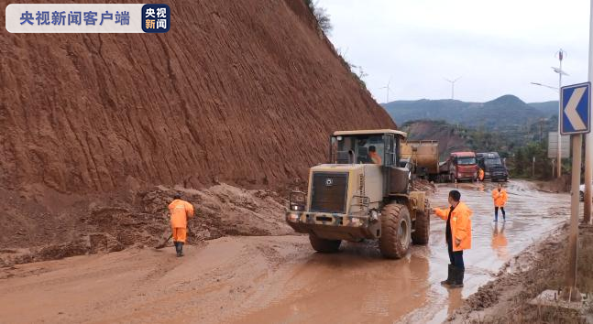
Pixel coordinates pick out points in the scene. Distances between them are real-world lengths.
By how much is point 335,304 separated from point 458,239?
2.43m

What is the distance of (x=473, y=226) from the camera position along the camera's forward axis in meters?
15.7

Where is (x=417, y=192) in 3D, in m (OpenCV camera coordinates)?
(2.89, 0.73, 11.23)

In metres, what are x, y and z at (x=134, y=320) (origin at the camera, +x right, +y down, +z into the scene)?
(-1.97, 1.94, 5.73)

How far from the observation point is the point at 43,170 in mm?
10562

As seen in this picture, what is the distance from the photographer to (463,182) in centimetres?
3656

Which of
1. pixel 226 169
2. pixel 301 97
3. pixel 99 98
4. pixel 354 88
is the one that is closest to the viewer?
pixel 99 98

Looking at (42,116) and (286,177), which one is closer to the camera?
(42,116)

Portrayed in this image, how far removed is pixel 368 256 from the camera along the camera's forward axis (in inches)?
392

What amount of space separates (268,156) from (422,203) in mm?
7340

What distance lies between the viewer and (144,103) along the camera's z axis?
13547 mm

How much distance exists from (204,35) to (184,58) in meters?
2.02

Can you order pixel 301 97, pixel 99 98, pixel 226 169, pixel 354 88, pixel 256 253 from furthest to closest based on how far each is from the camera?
1. pixel 354 88
2. pixel 301 97
3. pixel 226 169
4. pixel 99 98
5. pixel 256 253

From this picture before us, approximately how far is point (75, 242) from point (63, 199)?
5.65ft

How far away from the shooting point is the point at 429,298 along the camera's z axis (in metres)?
7.11

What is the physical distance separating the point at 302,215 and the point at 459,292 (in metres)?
3.09

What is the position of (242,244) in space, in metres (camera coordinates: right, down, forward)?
(-1.18, 1.81, 10.25)

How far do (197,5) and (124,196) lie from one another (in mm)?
9626

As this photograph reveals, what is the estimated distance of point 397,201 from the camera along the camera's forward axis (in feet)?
34.4

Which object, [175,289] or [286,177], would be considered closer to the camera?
[175,289]

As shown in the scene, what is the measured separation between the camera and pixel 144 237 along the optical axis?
10039 mm

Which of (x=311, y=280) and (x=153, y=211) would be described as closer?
(x=311, y=280)

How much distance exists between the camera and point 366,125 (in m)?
28.3
